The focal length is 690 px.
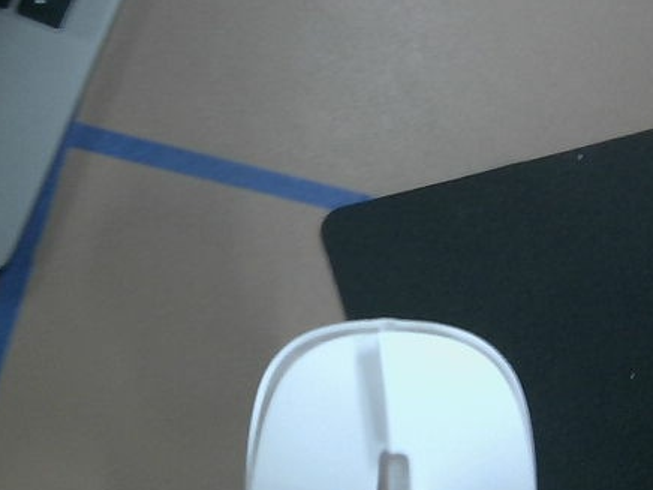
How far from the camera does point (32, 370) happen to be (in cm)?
23.5

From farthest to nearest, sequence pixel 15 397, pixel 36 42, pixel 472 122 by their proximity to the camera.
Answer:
pixel 472 122 > pixel 36 42 > pixel 15 397

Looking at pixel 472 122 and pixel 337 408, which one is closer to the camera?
pixel 337 408

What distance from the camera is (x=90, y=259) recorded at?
24.9 cm

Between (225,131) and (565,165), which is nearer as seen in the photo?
(225,131)

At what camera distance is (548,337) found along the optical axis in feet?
0.965

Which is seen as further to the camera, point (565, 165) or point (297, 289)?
point (565, 165)

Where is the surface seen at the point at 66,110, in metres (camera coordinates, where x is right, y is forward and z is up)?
(-0.096, 0.257, 0.050)

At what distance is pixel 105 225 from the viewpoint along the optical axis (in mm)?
254

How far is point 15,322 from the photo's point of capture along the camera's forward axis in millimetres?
238

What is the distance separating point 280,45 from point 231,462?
6.57 inches

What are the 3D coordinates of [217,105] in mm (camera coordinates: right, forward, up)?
(-43, 277, 55)

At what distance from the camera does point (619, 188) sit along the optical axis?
0.323m

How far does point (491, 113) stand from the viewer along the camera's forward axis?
312mm

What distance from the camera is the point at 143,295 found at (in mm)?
252

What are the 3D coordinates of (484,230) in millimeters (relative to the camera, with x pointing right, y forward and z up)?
(68, 297, 6)

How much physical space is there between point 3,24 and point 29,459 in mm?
156

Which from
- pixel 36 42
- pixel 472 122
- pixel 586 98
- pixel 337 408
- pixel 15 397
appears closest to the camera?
pixel 337 408

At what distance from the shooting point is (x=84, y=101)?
0.262 meters

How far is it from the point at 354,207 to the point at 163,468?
122mm

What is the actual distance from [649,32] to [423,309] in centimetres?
19.5

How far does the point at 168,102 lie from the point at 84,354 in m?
0.100

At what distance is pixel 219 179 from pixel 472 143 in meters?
0.113
